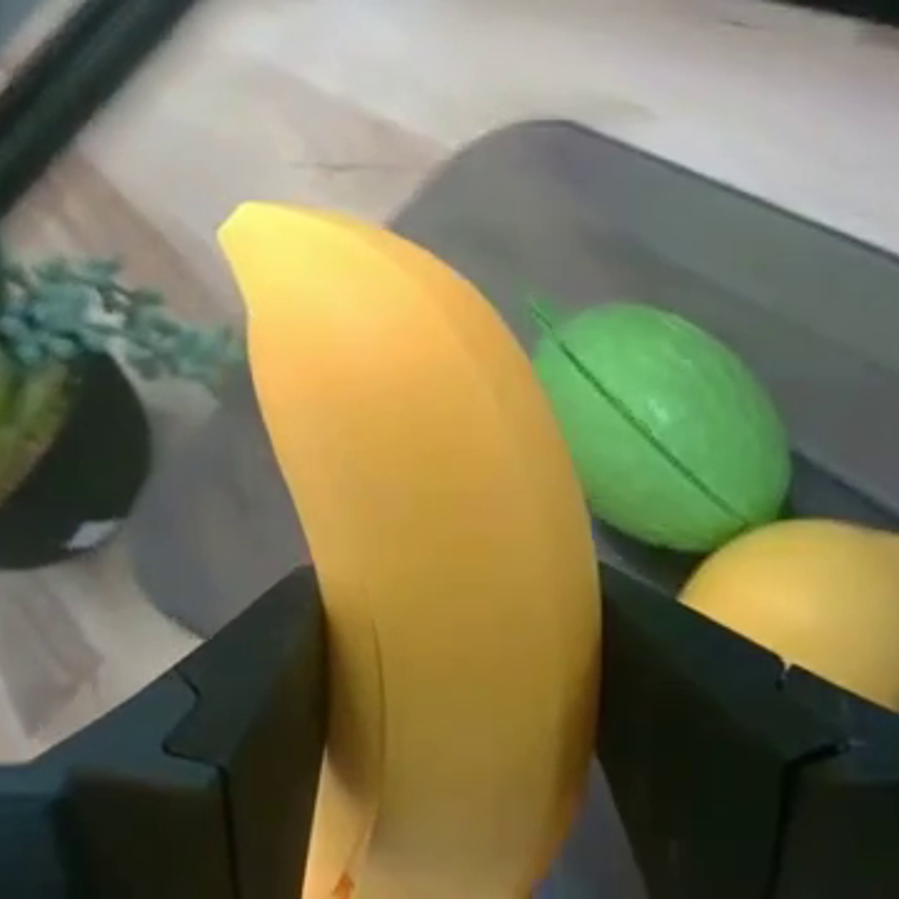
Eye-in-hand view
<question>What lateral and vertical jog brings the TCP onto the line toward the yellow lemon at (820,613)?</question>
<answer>7.2 centimeters right and 2.5 centimeters down.</answer>
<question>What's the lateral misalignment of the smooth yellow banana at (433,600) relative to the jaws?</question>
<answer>0.4 centimeters left.</answer>
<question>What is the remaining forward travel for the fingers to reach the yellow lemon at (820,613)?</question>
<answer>3.5 centimeters.</answer>
